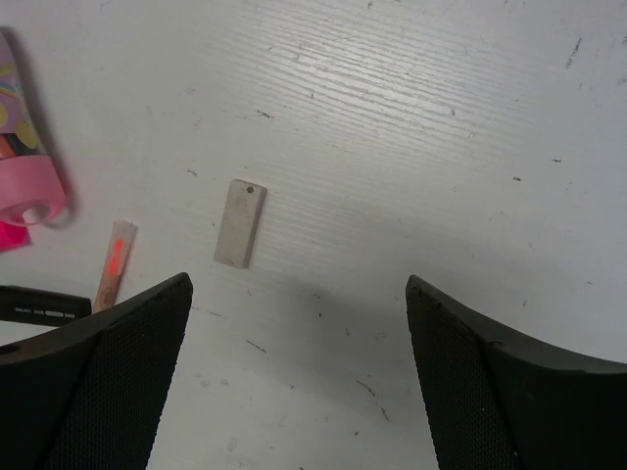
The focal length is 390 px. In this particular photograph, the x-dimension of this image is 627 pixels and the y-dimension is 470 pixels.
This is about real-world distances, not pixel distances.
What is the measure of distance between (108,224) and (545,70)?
28.9 centimetres

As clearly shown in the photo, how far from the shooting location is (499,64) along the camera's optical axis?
0.671ft

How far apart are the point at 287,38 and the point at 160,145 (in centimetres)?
10.6

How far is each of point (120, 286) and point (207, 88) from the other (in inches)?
6.07

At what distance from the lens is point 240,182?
0.237 meters

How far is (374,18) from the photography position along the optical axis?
212 millimetres

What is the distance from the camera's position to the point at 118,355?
0.094m

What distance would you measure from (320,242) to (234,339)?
9.4cm

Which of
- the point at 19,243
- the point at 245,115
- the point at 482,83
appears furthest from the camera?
the point at 19,243

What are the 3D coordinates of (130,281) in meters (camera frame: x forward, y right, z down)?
(0.276, -0.133, 0.029)

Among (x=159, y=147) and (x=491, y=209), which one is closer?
(x=491, y=209)

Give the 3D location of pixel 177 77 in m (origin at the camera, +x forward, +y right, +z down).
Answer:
(0.240, -0.086, -0.103)

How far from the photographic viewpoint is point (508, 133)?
0.690 ft

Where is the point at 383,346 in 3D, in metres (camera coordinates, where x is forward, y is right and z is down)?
(0.249, 0.045, 0.068)

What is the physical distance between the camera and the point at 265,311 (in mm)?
260

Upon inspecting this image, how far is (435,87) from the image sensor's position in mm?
213

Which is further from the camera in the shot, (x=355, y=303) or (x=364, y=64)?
(x=355, y=303)

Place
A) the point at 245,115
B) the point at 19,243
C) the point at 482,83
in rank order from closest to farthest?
the point at 482,83 < the point at 245,115 < the point at 19,243

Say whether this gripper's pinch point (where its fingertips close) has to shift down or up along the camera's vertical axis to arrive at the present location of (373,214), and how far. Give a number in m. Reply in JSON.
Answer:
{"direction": "up", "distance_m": 0.032}

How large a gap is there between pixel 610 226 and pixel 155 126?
10.98 inches

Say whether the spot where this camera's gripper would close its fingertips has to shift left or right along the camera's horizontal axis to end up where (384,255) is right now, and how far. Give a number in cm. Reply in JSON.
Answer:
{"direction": "right", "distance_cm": 5.0}

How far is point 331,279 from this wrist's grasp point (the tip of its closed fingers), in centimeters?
9.9

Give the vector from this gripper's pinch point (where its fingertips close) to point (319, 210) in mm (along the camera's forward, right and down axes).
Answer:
(90, 10, -36)

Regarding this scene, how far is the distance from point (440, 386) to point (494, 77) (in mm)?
174

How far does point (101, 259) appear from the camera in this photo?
0.278m

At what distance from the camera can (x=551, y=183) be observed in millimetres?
211

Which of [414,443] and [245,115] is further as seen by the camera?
[414,443]
